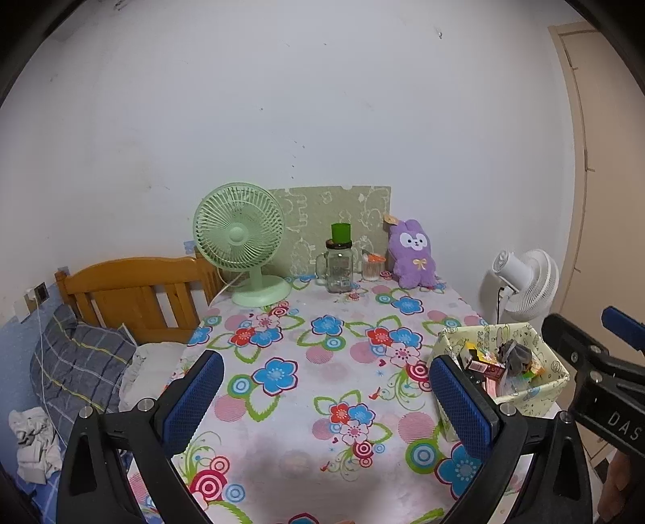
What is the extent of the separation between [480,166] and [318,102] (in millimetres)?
606

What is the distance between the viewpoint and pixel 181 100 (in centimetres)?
53.4

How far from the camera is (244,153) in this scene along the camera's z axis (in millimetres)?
645

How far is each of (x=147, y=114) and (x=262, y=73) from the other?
1.357ft

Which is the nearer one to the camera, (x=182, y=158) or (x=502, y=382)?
(x=502, y=382)

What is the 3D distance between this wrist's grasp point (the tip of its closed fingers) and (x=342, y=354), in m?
0.354

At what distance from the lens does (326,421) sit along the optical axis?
1.076ft

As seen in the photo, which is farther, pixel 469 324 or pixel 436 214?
pixel 436 214

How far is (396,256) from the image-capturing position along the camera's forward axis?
0.725 m

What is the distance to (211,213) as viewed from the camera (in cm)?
49.5

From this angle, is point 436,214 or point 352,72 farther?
point 436,214

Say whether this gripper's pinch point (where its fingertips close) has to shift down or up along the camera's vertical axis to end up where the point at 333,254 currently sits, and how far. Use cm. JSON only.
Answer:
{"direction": "up", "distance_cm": 10.8}

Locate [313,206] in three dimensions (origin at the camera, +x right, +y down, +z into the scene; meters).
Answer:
(-0.034, -0.228, 0.737)

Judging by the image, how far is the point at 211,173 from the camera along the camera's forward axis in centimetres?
65.7

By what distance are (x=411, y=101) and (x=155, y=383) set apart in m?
1.086

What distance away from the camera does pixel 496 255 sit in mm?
853

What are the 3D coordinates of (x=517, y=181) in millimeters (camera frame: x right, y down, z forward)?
(787, -407, 726)

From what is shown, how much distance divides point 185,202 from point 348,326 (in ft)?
2.062

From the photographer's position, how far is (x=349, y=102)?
0.604 metres

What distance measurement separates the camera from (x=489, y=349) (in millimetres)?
358

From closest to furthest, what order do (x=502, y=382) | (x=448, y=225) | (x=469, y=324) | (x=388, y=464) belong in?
(x=388, y=464) → (x=502, y=382) → (x=469, y=324) → (x=448, y=225)

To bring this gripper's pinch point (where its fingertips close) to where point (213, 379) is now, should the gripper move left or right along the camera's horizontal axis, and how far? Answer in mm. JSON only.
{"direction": "left", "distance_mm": 51}

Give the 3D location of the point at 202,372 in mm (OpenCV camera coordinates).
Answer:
(-52, 38, 90)

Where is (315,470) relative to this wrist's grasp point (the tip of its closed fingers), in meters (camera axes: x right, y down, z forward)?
(-0.012, 0.210, 0.121)

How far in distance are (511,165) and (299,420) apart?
1092 mm

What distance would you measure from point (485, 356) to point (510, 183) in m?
0.818

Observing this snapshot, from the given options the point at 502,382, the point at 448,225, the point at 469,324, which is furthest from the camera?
the point at 448,225
